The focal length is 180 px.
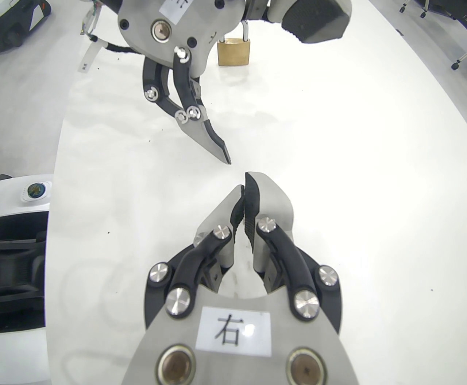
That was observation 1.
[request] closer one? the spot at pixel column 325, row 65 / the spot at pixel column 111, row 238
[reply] The spot at pixel column 111, row 238 sits closer.
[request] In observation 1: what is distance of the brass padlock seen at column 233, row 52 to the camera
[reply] About 234 millimetres.
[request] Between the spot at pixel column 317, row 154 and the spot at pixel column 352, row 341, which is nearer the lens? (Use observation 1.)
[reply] the spot at pixel column 352, row 341
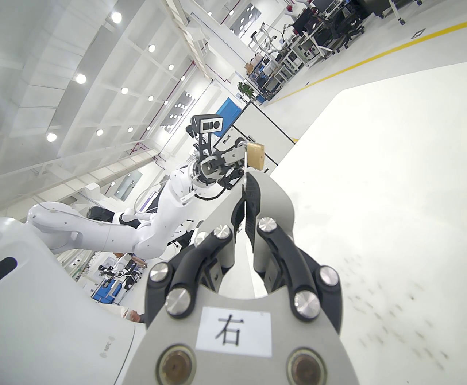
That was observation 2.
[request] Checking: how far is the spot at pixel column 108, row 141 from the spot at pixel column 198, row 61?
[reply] About 3789 millimetres.
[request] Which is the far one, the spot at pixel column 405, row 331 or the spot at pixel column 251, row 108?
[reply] That would be the spot at pixel column 251, row 108.
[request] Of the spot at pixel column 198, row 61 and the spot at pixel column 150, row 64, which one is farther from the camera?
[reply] Looks like the spot at pixel column 198, row 61.
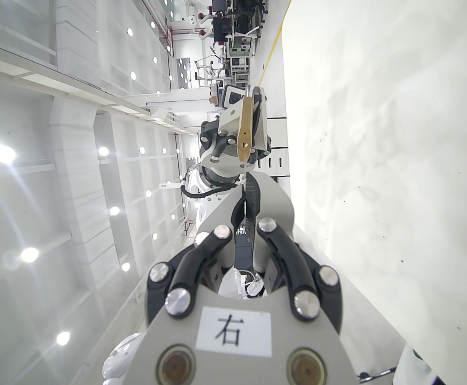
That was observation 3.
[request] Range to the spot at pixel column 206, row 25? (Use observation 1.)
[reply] Maybe 103 millimetres.
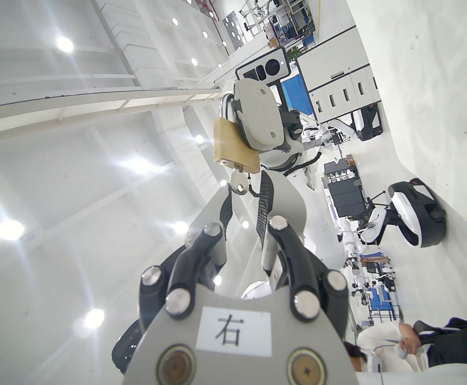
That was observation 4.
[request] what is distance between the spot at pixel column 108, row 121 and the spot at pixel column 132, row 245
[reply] My estimate is 2278 millimetres.
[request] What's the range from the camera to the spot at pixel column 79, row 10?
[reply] I'd estimate 2884 millimetres.
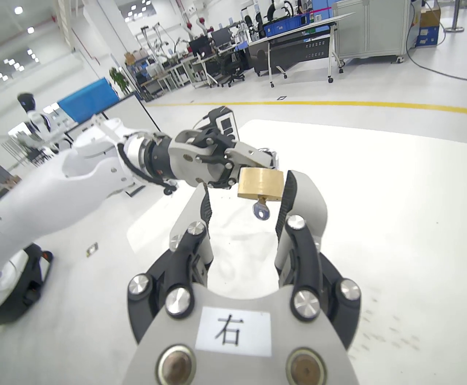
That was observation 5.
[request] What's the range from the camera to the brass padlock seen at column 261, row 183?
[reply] Close to 167 millimetres.
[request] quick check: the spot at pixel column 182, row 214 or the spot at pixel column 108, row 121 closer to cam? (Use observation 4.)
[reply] The spot at pixel column 108, row 121, I think.
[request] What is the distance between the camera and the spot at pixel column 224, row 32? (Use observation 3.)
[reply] 4144 millimetres or so.
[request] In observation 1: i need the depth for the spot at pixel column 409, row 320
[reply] 145 millimetres from the camera.
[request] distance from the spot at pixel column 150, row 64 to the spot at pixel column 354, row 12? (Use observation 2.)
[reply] About 4859 millimetres.
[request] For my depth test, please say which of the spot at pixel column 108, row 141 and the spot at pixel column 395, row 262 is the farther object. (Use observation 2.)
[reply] The spot at pixel column 108, row 141.
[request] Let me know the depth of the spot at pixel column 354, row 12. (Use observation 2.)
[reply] The depth is 3286 millimetres.
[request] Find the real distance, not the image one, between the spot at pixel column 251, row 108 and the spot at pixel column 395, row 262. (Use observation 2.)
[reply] Best guess: 2294 millimetres.
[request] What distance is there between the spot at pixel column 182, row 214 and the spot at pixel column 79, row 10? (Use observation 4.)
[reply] Around 4577 millimetres, point to point.
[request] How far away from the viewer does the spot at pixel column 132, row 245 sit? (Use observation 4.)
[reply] It's 2906 millimetres away.
